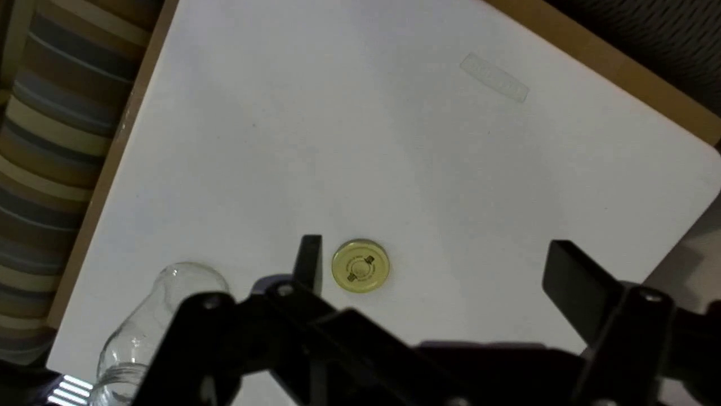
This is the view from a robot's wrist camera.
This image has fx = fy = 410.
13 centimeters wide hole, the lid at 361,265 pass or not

Yes

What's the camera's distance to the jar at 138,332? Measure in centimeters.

Maybe 33.9 centimeters.

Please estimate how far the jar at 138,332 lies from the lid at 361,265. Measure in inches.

Around 8.8 inches.

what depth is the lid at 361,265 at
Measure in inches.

Its depth is about 18.2 inches.

